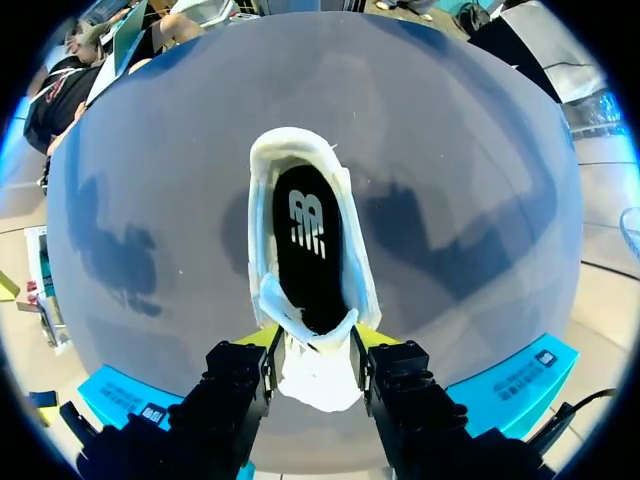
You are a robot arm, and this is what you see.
The shoe at [262, 199] lies at roughly 13.9 cm from the camera.
The camera sees point [231, 179] at a depth of 21.4 cm.
Relative to the camera, point [348, 99] sits at a depth of 20.3 cm.
From point [152, 226] to the shoe at [262, 199] it is 20.0 cm.
The straight-line distance between point [167, 333] and point [231, 179] is 24.4 cm.
The distance between the lens and point [218, 145] is 20.8 cm.
Seen from the camera, point [410, 205] lies at a depth of 21.8 cm.
The distance from the camera to point [167, 333] comes out to 23.7 cm.
